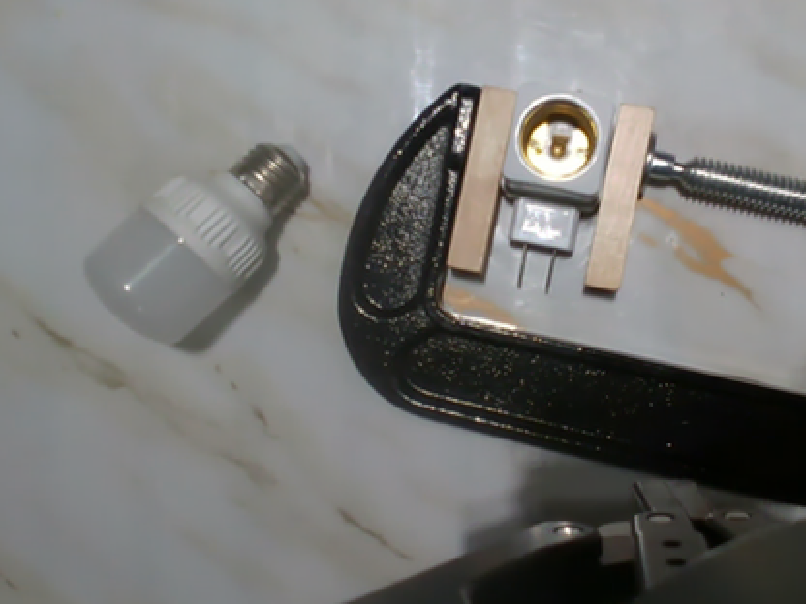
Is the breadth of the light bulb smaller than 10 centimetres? Yes
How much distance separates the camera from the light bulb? About 33.1 centimetres from the camera.
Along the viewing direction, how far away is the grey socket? I'd estimate 35.2 centimetres.
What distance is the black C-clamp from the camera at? 36.3 centimetres from the camera.
